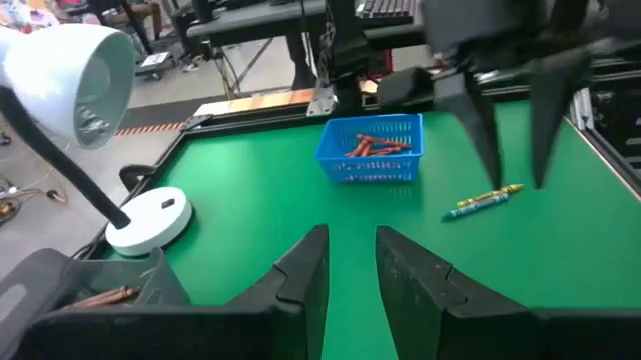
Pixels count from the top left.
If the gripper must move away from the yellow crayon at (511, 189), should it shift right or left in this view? Left.
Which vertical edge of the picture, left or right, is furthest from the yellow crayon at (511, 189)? Left.
